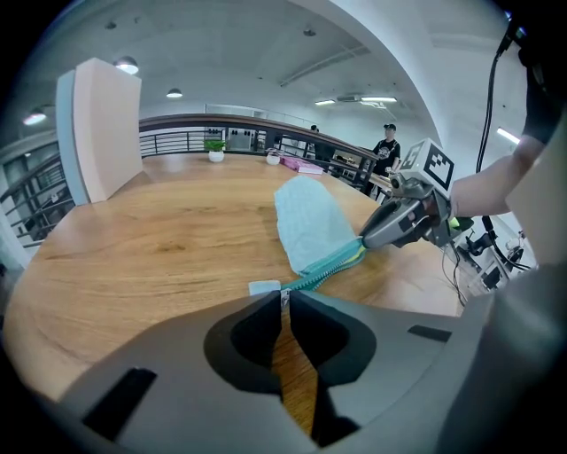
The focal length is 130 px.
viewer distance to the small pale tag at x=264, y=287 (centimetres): 13.1
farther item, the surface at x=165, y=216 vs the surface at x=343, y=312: surface at x=165, y=216
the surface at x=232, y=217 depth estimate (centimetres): 21.1
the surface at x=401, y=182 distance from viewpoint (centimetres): 17.4
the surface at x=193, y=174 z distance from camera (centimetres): 34.1
